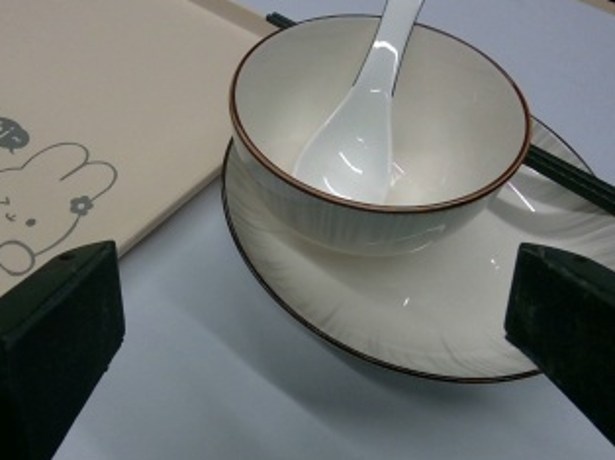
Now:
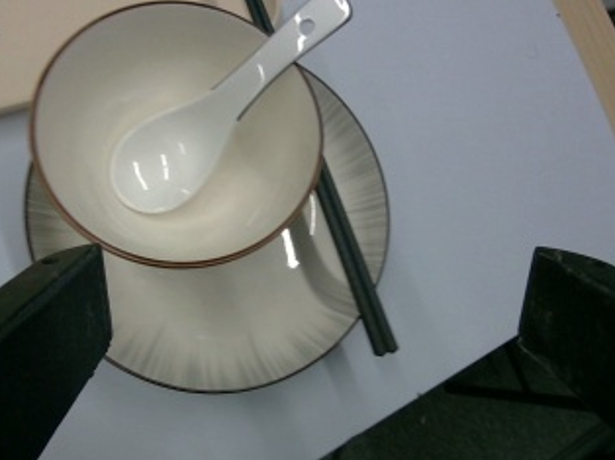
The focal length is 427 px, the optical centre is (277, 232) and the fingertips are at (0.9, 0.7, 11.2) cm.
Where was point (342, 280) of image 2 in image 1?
[557, 210]
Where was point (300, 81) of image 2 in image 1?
[430, 33]
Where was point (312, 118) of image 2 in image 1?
[465, 50]
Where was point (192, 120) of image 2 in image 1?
[350, 119]
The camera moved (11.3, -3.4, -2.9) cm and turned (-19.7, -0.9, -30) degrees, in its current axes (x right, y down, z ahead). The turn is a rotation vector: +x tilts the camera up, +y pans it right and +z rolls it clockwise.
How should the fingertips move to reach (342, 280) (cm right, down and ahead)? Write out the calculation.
In image 1: (557, 210)
Lens distortion: small
Corrected for the turn = (557, 210) rotated by (19.7, 0.9, 30) degrees = (582, 216)
Parallax in x = 582 − 342 = 240 px
Pixels from centre = 582 − 277 = 305 px
Depth = (focal length × move right − pixels from centre × move ahead) / parallax = (427 × 11.3 − 305 × (-2.9)) / 240 = (4825.1 − (-884.5)) / 240 = 5709.6 / 240 = 23.8 cm
Right of the camera = (x − centre x) × depth / focal length = (342 − 277) × 23.8 / 427 = 3.6 cm
Down from the camera = (y − centre y) × depth / focal length = (280 − 232) × 23.8 / 427 = 2.7 cm
Offset = (right, down, depth) − fingertips = (3.6, 2.7, 23.8) − (0.9, 0.7, 11.2) = (2.7, 2.0, 12.6) cm
Would the fingertips close on that exact spot? no
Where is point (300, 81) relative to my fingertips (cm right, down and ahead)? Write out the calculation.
In image 1: (430, 33)
Lens distortion: small
Corrected for the turn = (430, 33) rotated by (19.7, 0.9, 30) degrees = (611, -39)
Parallax in x = 611 − 300 = 311 px
Pixels from centre = 611 − 277 = 334 px
Depth = (focal length × move right − pixels from centre × move ahead) / parallax = (427 × 11.3 − 334 × (-2.9)) / 311 = (4825.1 − (-968.6)) / 311 = 5793.7 / 311 = 18.6 cm
Right of the camera = (x − centre x) × depth / focal length = (300 − 277) × 18.6 / 427 = 1.0 cm
Down from the camera = (y − centre y) × depth / focal length = (81 − 232) × 18.6 / 427 = -6.6 cm
Offset = (right, down, depth) − fingertips = (1.0, -6.6, 18.6) − (0.9, 0.7, 11.2) = (0.1, -7.3, 7.4) cm
Would the fingertips close on that exact spot? no
